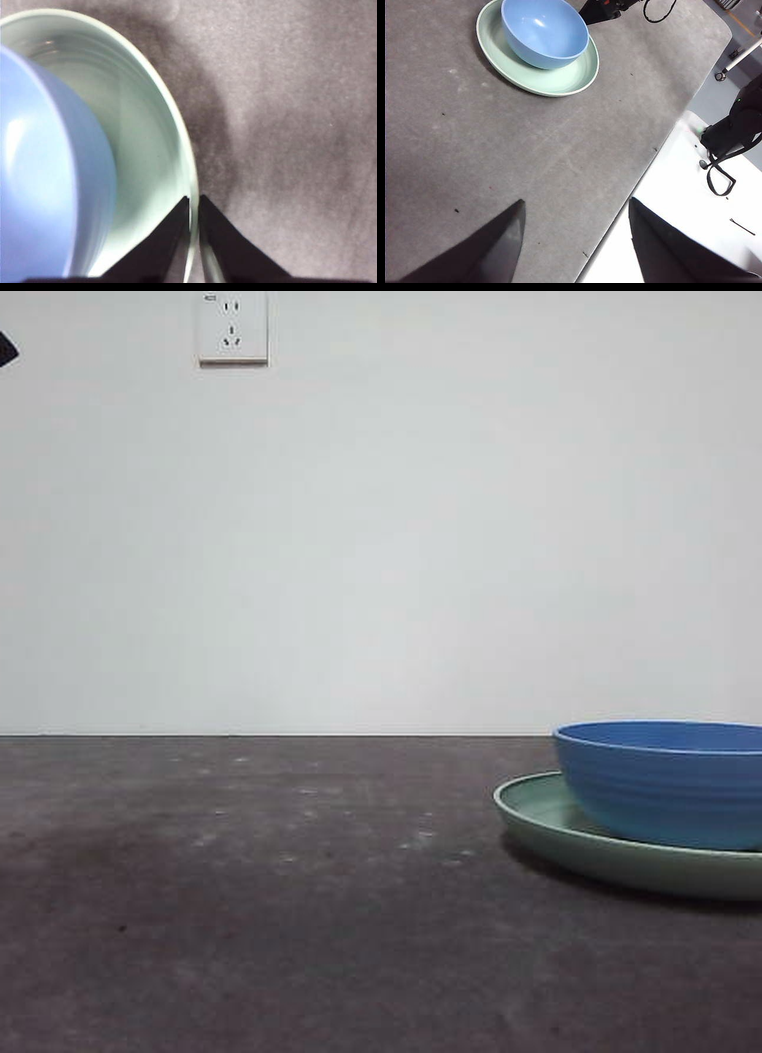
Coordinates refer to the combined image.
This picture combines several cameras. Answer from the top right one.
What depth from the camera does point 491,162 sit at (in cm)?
33.2

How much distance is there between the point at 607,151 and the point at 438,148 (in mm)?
233

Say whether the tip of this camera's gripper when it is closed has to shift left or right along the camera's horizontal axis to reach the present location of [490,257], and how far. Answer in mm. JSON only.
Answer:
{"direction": "left", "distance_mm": 28}

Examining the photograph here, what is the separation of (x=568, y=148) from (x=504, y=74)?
137 mm

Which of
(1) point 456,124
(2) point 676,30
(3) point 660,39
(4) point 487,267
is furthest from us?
(2) point 676,30

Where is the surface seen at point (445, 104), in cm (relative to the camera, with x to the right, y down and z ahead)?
(-16.7, -4.8, 34.0)

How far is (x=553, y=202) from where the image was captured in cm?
34.3

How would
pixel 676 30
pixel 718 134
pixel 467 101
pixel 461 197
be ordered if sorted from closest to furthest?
1. pixel 461 197
2. pixel 467 101
3. pixel 718 134
4. pixel 676 30

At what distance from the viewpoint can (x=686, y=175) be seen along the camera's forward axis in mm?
466

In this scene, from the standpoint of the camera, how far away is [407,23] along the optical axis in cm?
36.9

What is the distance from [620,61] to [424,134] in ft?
1.231

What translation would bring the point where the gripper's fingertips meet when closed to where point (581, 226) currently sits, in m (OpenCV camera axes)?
(0.004, 0.080, 0.222)

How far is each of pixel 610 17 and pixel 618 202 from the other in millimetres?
322

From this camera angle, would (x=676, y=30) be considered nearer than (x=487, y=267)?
No

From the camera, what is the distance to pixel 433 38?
37.6 centimetres

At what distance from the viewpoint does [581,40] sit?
43.7cm

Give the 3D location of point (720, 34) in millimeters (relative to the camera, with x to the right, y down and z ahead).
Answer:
(420, -315, 789)

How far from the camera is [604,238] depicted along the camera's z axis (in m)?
0.351

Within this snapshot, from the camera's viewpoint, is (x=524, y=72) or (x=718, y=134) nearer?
(x=524, y=72)

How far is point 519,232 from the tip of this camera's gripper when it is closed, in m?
0.029

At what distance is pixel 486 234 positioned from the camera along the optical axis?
0.293ft

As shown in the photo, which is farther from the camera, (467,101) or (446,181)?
(467,101)

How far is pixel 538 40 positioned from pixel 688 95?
338mm

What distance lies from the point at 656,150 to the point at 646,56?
232mm

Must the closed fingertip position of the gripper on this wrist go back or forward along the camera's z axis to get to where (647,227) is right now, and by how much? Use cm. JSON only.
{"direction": "back", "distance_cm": 2.9}

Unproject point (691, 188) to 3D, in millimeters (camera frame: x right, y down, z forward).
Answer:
(194, 79, 456)

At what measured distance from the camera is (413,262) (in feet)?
0.842
